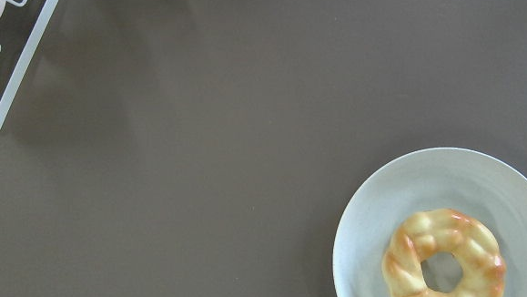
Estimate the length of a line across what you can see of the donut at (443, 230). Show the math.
Physical span ≈ 9.7 cm
Opposite edges: (389, 292), (499, 250)
Span in pixels = sqrt((499 - 389)^2 + (292 - 250)^2) = 118 px
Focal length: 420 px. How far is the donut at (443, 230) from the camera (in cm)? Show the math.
Depth = focal length * physical span / span in pixels = 420 * 9.7 / 118 = 34.5 cm
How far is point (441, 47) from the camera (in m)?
0.41
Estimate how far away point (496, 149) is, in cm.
39.6
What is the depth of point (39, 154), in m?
0.42
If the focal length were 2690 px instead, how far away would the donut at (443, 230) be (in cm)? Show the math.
Depth = focal length * physical span / span in pixels = 2690 * 9.7 / 118 = 221.1 cm
